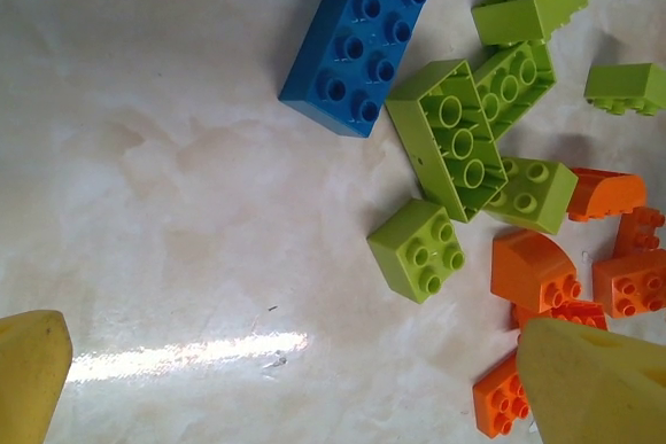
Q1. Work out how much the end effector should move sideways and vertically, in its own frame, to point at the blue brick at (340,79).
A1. 1.5 cm right, 3.3 cm up

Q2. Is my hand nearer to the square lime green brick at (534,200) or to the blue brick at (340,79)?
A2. blue brick

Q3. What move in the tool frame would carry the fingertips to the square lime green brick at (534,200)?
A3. 11.3 cm right, 3.3 cm down, 11.6 cm forward

